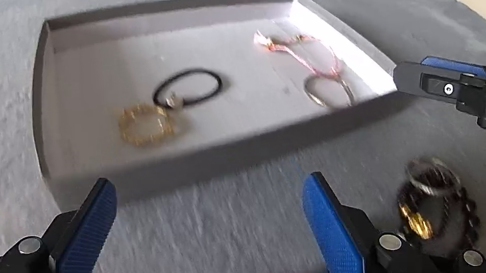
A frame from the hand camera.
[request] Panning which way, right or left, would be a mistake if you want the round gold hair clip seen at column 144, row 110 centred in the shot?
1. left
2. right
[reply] 2.
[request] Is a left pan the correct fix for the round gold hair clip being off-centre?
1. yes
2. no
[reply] 1.
